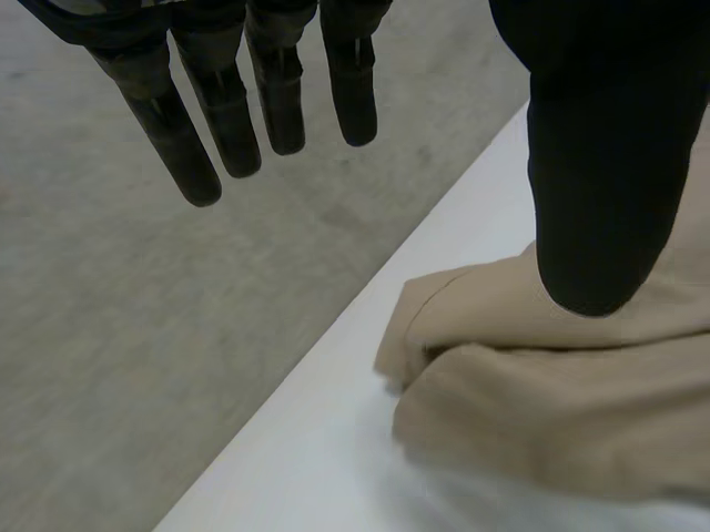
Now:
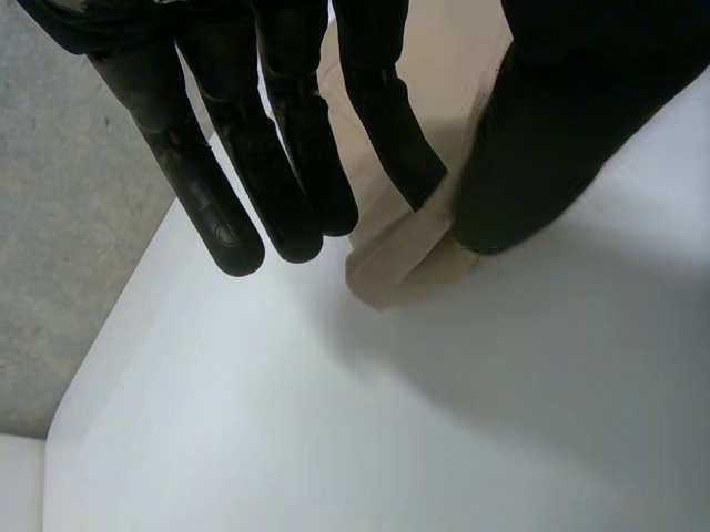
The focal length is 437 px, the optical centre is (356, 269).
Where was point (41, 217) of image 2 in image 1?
[151, 412]
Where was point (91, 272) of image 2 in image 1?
[173, 463]
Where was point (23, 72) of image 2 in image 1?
[178, 304]
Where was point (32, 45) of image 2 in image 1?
[190, 287]
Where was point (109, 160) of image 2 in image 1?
[216, 372]
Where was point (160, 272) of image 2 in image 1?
[229, 486]
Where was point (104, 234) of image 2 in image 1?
[193, 432]
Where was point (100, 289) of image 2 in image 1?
[174, 480]
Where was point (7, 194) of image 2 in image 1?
[134, 391]
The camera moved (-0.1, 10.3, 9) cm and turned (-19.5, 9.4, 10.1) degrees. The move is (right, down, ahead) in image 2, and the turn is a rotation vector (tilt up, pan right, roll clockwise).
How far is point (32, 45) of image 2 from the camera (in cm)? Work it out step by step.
Match in image 1: (190, 287)
Lens distortion: small
Without the rotation = (190, 287) rotated by (19.5, -9.4, -10.1) degrees = (86, 170)
Shift in y = 170 - 45 = 125 px
Pixels from centre = 170 - 269 = -99 px
Depth = (focal length × move down - pixels from centre × move ahead) / shift = (437 × 10.3 - (-99) × 9) / 125 = (4501.1 - (-891)) / 125 = 5392.1 / 125 = 43.1 cm
